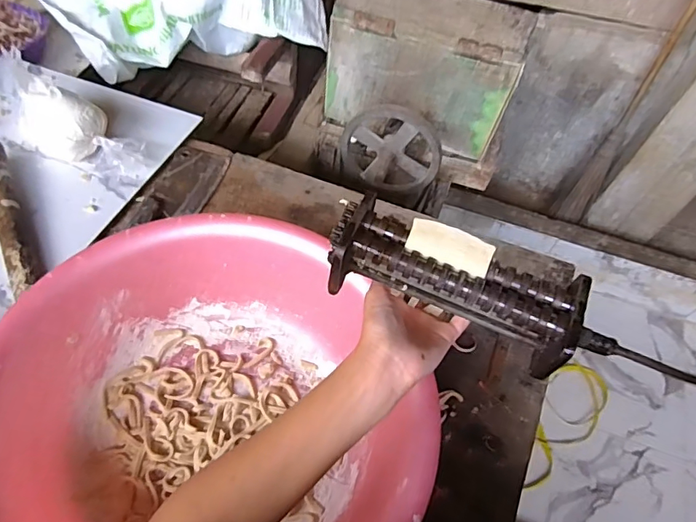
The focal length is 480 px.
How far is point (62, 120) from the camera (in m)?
0.668
